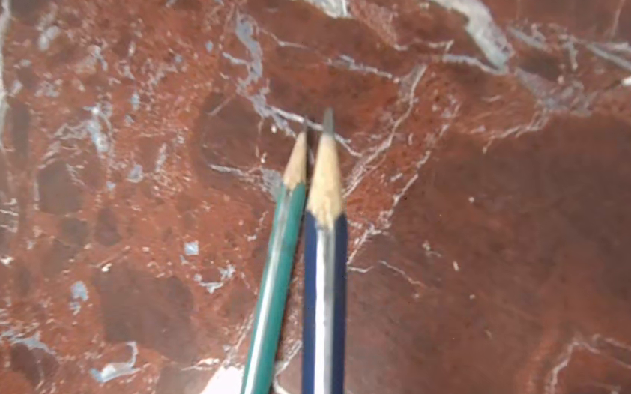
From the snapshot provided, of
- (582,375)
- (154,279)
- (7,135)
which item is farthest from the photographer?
(7,135)

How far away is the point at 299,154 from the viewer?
13.6 centimetres

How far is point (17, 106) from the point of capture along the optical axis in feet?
0.564

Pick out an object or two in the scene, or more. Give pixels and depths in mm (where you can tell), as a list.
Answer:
- dark blue pencil (324, 280)
- green pencil (259, 359): 124 mm

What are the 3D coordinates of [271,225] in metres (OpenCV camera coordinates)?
(-0.012, 0.008, 0.137)

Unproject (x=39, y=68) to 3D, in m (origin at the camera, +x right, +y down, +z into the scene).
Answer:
(-0.091, -0.038, 0.174)

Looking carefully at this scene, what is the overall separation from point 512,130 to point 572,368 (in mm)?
54

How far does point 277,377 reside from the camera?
0.126 m

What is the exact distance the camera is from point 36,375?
144 mm

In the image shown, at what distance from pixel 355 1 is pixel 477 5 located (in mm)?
33

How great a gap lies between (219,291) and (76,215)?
0.054 meters

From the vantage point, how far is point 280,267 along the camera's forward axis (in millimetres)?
129

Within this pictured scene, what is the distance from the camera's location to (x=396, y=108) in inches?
5.40

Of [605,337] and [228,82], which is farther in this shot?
[228,82]

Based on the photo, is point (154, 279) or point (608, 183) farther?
point (154, 279)

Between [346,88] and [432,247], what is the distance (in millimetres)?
47

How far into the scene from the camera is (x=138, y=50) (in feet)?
0.540

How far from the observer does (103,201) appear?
154 mm
